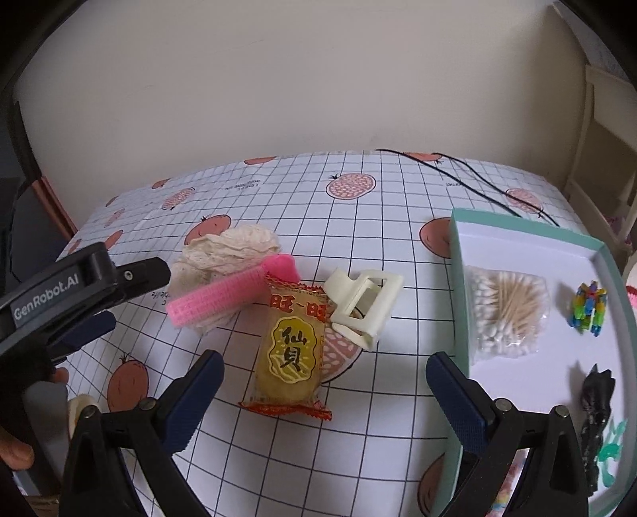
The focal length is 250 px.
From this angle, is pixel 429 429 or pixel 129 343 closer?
pixel 429 429

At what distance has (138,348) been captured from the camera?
191 mm

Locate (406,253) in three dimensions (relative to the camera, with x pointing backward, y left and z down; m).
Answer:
(-0.218, -0.078, -0.025)

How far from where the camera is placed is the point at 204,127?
0.41 metres

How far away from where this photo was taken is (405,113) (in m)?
0.33

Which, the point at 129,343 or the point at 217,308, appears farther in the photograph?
the point at 129,343

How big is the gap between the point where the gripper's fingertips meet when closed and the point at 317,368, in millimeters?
21

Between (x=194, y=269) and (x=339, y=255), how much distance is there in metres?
0.13

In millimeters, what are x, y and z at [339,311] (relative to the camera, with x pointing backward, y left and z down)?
(-163, -11, 21)

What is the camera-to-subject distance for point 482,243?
0.667 ft

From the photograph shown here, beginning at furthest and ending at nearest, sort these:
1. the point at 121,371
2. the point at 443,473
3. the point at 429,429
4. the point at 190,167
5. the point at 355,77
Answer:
the point at 190,167 → the point at 355,77 → the point at 121,371 → the point at 429,429 → the point at 443,473

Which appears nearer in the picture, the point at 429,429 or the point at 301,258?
the point at 429,429

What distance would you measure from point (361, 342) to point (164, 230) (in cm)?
33.9

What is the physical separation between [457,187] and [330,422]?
0.31 metres

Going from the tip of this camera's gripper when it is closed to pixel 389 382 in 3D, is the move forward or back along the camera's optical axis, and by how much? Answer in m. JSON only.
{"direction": "forward", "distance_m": 0.020}

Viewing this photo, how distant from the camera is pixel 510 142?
300 millimetres

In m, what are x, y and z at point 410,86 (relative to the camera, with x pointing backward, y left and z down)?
(-0.292, -0.145, -0.322)

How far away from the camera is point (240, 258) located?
19.8 centimetres

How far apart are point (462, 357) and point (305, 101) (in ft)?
1.46

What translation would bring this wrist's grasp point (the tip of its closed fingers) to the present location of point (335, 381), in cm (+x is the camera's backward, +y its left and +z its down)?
(-2.6, -0.7, 3.2)

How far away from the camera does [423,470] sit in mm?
107

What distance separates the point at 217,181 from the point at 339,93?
0.27 metres

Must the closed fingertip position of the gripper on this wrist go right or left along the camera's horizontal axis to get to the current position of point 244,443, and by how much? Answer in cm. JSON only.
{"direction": "left", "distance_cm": 5.4}

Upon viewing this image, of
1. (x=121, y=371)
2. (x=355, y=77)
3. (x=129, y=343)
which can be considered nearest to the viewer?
(x=121, y=371)

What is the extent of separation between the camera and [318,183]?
1.053 feet

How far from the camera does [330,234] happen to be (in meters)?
0.25
